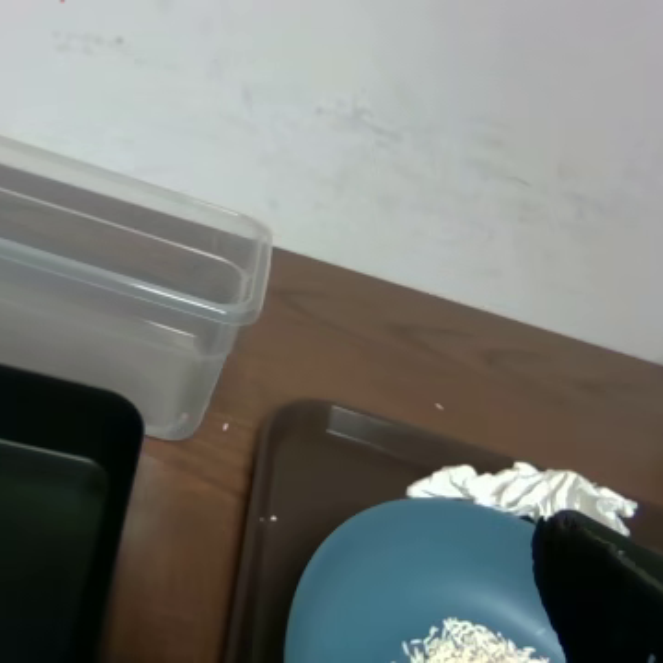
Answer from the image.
[request] Tell me how far the end effector's fingertips are from the white tissue. I need it in centimetres.
[reply] Around 31.1 cm
